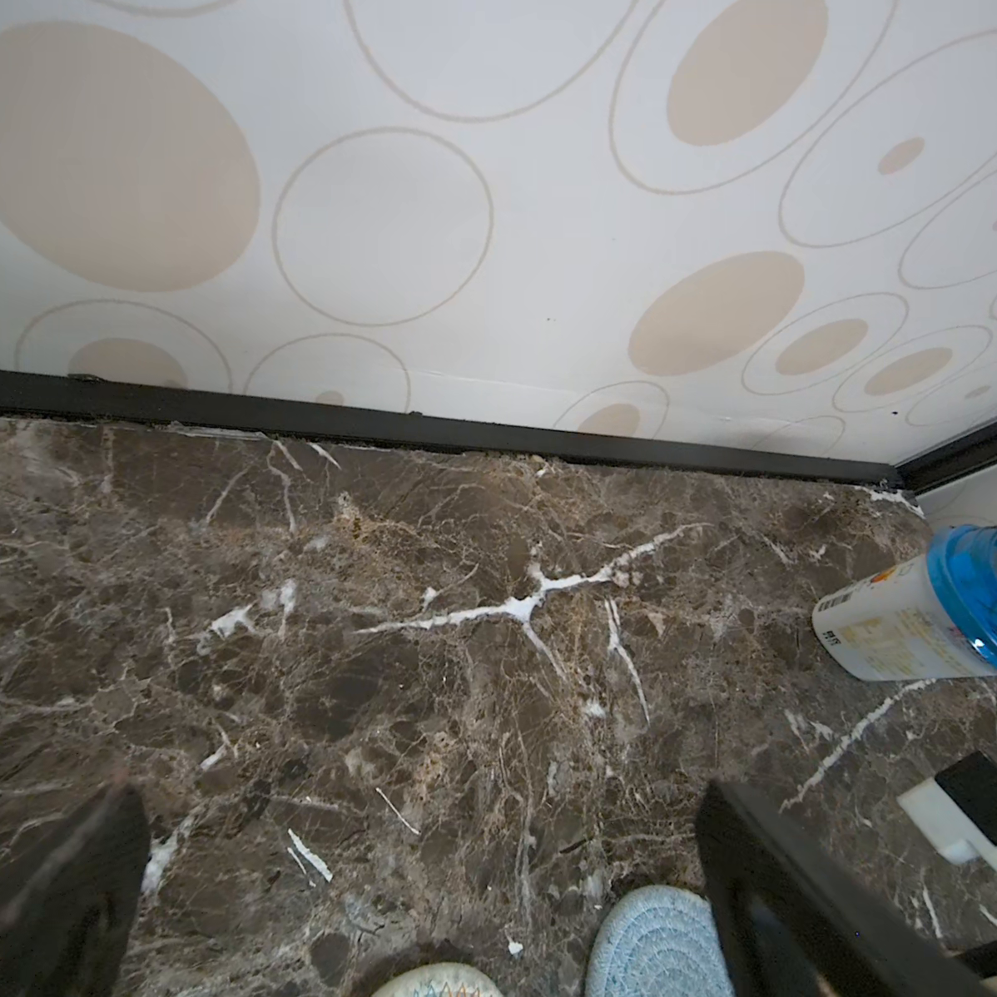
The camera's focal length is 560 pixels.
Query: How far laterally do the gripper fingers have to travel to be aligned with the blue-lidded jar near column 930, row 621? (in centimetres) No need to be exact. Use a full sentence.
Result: The left-right offset of the blue-lidded jar near column 930, row 621 with respect to the end effector is 32 cm right.
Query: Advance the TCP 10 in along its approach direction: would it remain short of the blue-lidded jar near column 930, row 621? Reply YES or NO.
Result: NO.
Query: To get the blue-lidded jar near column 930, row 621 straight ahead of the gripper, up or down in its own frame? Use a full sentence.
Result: To aim directly at the blue-lidded jar near column 930, row 621, the end effector must shift, in its own frame, down.
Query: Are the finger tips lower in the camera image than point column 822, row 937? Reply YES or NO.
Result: NO.
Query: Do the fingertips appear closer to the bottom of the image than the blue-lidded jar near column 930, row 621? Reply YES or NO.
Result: YES.
